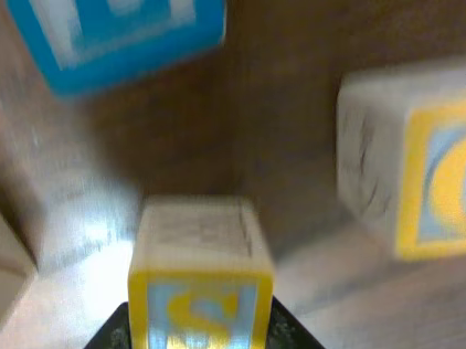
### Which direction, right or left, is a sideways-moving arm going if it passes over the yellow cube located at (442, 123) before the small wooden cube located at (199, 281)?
Left

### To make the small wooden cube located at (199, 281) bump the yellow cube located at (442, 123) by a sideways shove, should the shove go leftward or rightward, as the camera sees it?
Rightward

